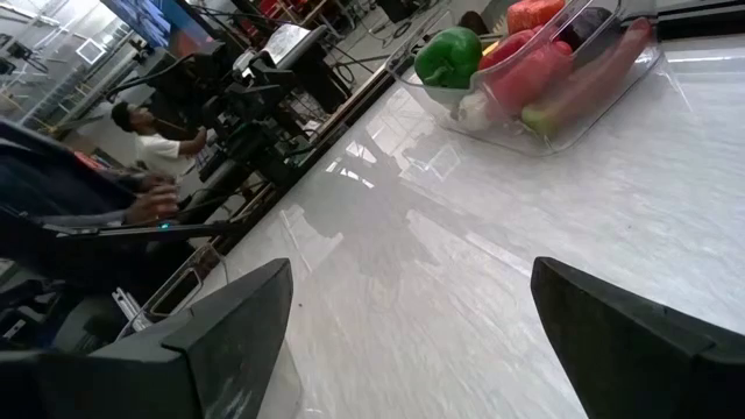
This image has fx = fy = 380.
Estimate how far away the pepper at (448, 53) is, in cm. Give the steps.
Physical span ≈ 6.1 cm
Edges: (445, 86), (451, 28)
Span in pixels = √((451 − 445)² + (86 − 28)²) = 58 px
Distance from the camera = focal length × physical span ÷ span in pixels = 380 × 6.1 ÷ 58 = 40.0 cm
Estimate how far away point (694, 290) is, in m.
0.202
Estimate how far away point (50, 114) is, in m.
3.406
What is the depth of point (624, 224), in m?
0.253
